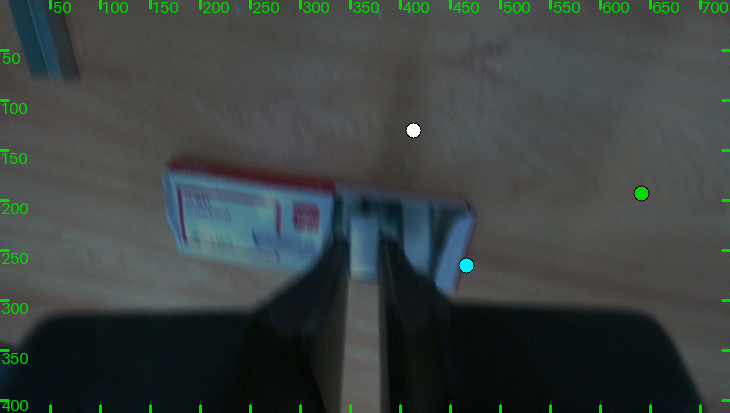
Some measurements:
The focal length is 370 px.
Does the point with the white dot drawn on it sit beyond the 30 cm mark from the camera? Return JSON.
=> {"value": false}
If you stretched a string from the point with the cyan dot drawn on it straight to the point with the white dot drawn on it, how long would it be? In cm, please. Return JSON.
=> {"value_cm": 6.6}
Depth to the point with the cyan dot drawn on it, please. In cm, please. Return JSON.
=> {"value_cm": 16.4}
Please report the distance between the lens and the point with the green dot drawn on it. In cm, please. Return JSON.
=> {"value_cm": 14.2}
